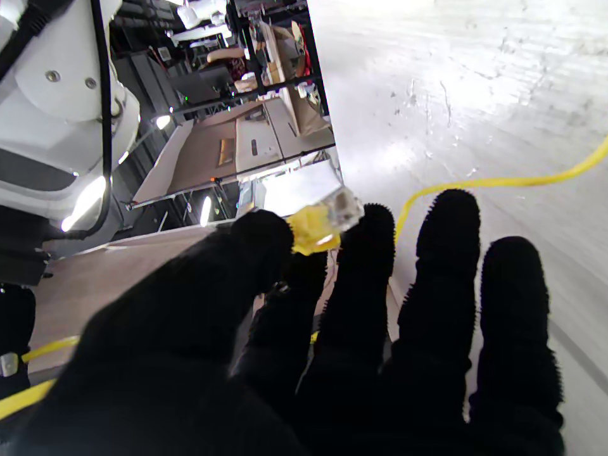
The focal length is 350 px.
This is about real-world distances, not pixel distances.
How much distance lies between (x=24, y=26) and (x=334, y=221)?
0.21m

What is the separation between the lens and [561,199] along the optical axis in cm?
19.2

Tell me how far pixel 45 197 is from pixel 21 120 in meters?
0.05

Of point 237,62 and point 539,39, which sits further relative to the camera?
point 237,62

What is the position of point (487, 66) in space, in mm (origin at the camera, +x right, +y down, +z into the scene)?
(119, -104, 222)

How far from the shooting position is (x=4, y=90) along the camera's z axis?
0.20m

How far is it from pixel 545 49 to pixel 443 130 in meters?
0.13

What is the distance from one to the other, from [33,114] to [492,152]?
0.30 metres

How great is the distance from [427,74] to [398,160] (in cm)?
14.2

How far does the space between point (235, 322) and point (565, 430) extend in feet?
0.98

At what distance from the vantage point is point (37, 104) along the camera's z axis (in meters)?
0.21

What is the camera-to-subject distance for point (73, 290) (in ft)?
3.81

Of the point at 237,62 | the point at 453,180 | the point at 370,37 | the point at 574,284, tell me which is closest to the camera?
the point at 574,284

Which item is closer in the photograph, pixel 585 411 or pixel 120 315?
pixel 120 315

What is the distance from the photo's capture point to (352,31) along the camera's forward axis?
47.6cm

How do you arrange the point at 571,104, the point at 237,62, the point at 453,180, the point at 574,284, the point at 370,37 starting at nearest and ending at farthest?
the point at 571,104
the point at 574,284
the point at 453,180
the point at 370,37
the point at 237,62

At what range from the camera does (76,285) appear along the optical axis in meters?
1.18

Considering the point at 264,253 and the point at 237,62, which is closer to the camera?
the point at 264,253

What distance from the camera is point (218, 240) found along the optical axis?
7.9 cm

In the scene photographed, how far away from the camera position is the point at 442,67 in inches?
10.80

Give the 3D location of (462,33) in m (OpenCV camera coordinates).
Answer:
(0.110, -0.136, 0.239)

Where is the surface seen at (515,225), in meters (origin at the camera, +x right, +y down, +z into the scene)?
(0.148, -0.002, 0.238)

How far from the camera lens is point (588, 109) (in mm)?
160
